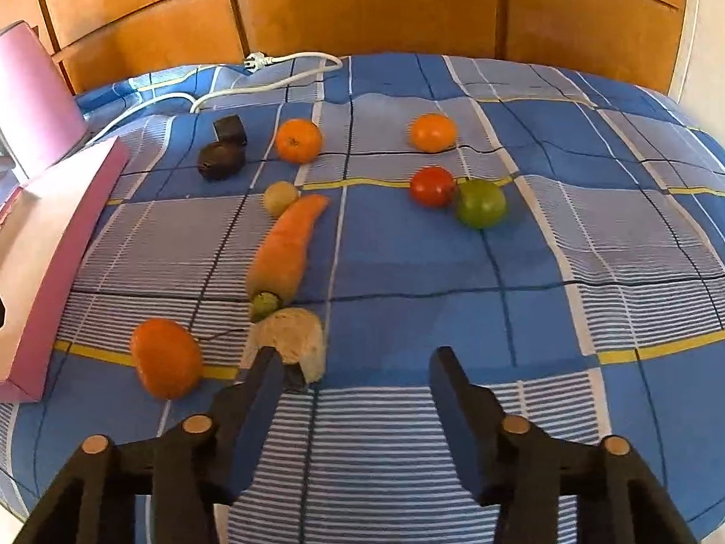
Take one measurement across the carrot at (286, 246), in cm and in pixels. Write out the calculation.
Physical size ≈ 2.6 cm
Endpoints: (264, 238), (306, 254)
Apparent size = √((306 − 264)² + (254 − 238)²) = 45 px
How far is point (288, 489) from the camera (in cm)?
12.7
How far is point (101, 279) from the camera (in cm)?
21.8
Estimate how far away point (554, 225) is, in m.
0.21
